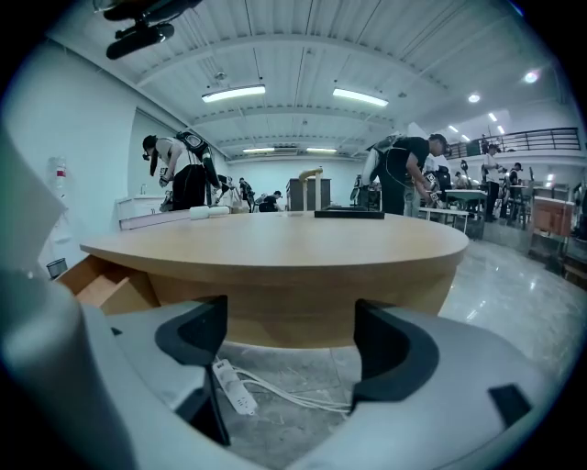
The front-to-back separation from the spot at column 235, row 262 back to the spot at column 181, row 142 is 87cm.
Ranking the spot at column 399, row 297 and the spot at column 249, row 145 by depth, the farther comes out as the spot at column 249, row 145.
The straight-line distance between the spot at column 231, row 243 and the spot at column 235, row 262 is 5cm.
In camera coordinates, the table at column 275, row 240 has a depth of 13cm.
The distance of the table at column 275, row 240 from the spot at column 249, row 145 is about 559cm.
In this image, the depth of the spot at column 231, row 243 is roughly 13cm.
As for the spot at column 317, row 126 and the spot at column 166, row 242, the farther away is the spot at column 317, row 126.
